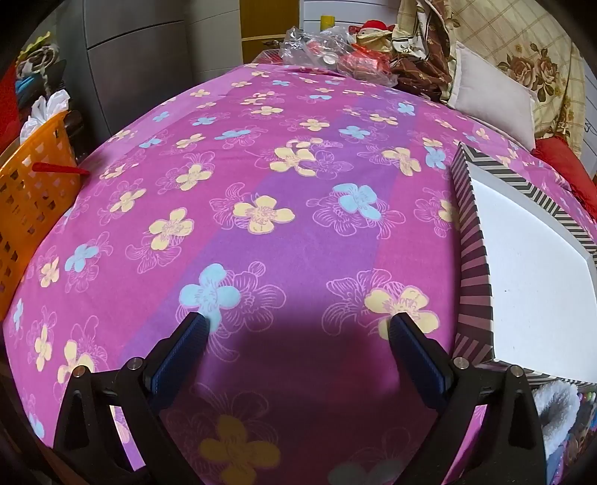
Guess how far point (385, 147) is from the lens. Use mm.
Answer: 227
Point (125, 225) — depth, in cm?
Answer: 15.8
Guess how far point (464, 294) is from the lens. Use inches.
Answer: 4.4
